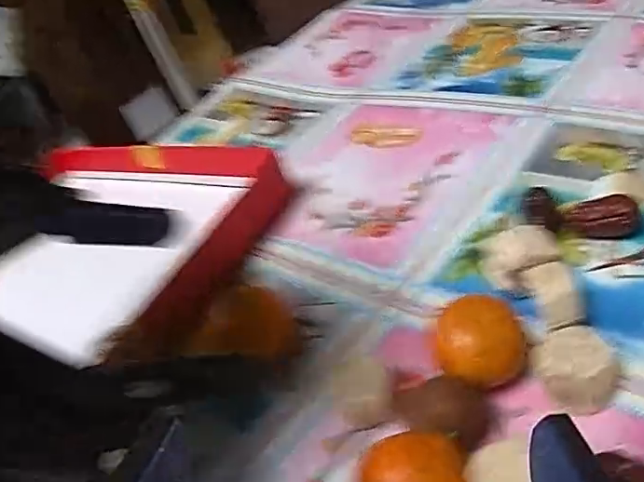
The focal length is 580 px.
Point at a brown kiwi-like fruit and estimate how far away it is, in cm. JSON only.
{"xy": [447, 406], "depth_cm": 16.5}
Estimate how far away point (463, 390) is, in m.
0.169
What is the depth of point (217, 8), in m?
2.037
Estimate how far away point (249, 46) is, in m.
2.162
